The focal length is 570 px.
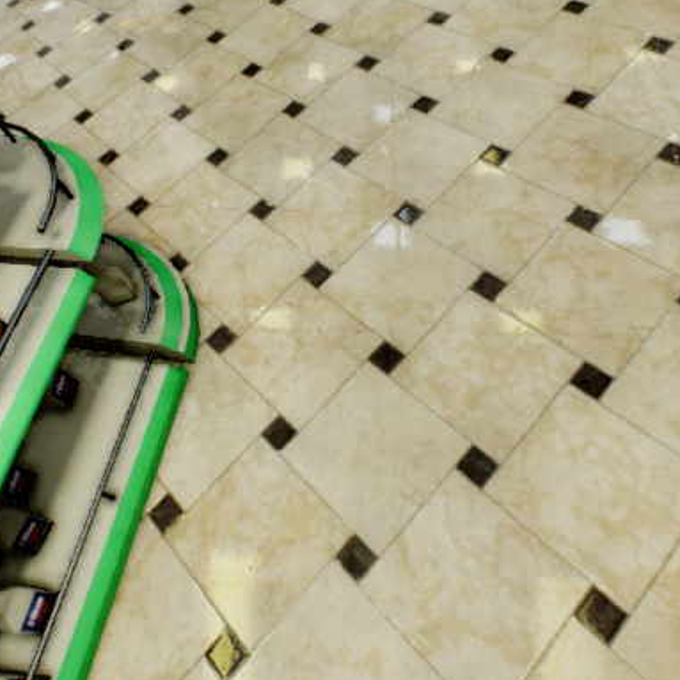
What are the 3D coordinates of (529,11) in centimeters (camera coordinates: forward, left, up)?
(265, -91, 159)

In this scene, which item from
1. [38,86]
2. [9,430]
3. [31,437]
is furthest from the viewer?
[38,86]

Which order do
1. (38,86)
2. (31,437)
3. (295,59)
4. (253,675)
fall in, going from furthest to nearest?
(38,86) → (295,59) → (31,437) → (253,675)

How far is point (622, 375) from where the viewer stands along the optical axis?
185 centimetres

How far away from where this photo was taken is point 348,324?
2077 mm

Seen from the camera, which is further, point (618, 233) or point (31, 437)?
point (618, 233)

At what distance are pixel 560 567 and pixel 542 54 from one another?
209cm

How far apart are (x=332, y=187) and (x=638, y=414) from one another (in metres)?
1.37

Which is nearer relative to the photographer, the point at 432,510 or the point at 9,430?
the point at 9,430

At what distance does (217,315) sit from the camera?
2.19 meters

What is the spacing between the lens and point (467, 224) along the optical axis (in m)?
2.18

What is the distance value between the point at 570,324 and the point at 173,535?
1448 millimetres

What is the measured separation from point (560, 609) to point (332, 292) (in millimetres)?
1167

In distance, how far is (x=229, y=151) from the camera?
102 inches

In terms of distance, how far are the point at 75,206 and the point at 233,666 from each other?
1361mm

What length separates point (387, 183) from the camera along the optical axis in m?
2.33

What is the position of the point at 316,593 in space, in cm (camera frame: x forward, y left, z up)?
(172, 8, -70)

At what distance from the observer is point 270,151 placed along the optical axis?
2540 mm

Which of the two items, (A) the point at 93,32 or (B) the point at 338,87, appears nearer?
(B) the point at 338,87

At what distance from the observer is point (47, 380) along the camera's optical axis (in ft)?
4.42

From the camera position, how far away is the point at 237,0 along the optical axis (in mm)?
3170

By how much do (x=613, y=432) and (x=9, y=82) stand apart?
3729 millimetres

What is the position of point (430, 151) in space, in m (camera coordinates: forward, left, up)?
(2.37, -0.38, 0.81)
